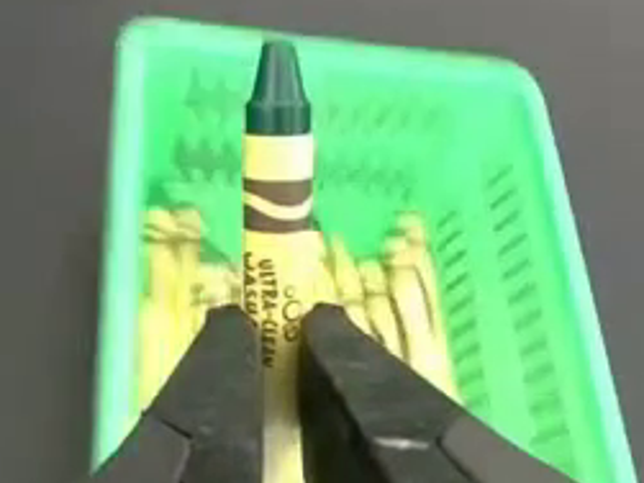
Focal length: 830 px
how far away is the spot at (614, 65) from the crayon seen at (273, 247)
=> approx. 27.1 centimetres
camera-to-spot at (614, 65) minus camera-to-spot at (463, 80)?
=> approx. 10.9 centimetres
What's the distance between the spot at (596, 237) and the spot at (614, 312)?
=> approx. 2.7 centimetres
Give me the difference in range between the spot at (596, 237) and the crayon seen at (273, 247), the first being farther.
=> approx. 19.2 centimetres
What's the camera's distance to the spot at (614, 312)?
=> approx. 28.4 centimetres
